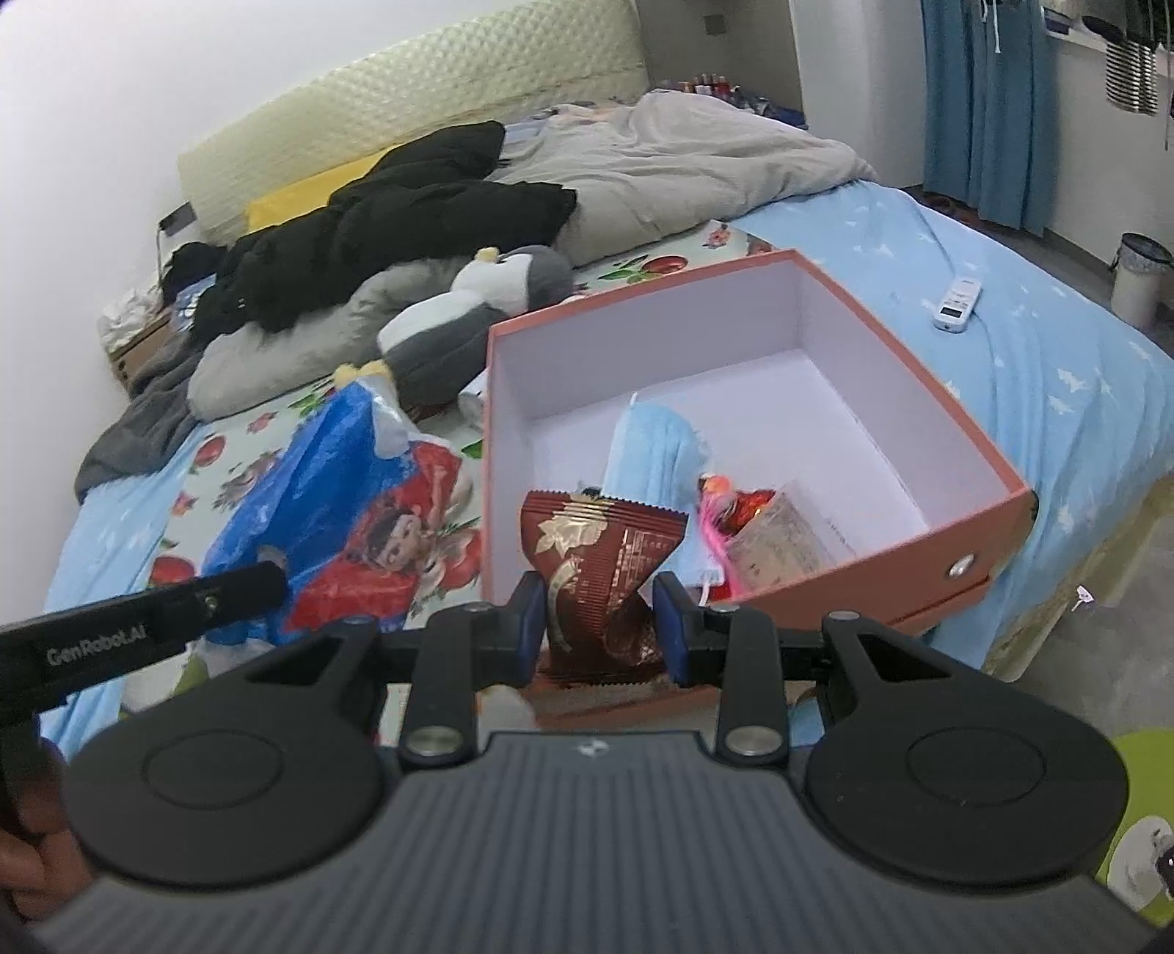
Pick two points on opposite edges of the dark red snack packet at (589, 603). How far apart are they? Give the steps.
True size ≈ 5.1 cm
Edge pixels: (577, 681), (606, 498)
Size in pixels = √((606 - 577)² + (681 - 498)²) = 185 px
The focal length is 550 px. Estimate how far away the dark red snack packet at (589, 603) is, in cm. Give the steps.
Distance = focal length · true size / size in pixels = 550 · 5.1 / 185 = 15.2 cm
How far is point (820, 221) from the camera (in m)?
0.782
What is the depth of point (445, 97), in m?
1.634
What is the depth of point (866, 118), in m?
1.694
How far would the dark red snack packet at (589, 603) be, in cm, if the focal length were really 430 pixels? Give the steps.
Distance = focal length · true size / size in pixels = 430 · 5.1 / 185 = 11.9 cm
